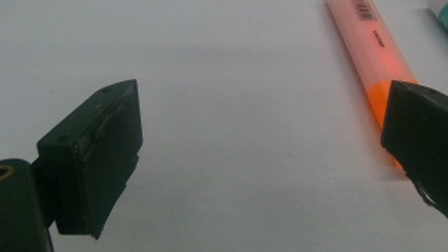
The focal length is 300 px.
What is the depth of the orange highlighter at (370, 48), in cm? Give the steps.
Physical size ≈ 2.3 cm
Endpoints: (351, 57), (392, 40)
Apparent size = √((392 - 351)² + (57 - 40)²) = 44 px
Distance = focal length · physical size / apparent size = 300 · 2.3 / 44 = 15.7 cm
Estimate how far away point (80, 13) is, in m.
0.17
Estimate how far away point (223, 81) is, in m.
0.15
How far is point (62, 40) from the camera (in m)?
0.16
